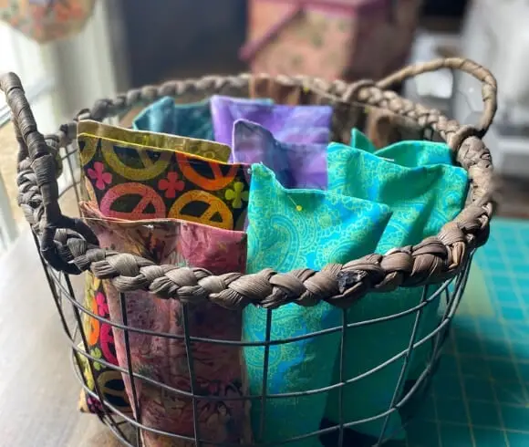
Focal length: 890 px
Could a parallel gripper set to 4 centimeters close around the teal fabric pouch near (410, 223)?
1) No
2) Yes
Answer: 1
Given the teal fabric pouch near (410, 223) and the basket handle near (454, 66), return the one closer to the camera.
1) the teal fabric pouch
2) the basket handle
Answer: 1
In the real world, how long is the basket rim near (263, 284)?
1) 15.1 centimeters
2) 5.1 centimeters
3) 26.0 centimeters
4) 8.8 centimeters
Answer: 3
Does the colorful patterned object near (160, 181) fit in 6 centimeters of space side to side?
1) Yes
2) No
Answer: 2
